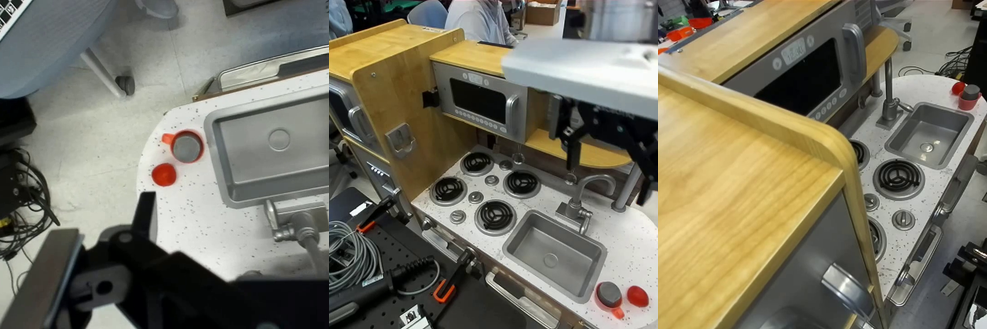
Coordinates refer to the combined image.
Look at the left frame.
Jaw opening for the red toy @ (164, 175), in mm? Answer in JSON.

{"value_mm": 43}

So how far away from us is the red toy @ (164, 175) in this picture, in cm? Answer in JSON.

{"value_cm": 59.3}

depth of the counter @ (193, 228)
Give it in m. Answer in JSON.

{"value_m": 0.650}

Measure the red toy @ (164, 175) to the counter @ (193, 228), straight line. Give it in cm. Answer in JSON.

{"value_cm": 13.1}

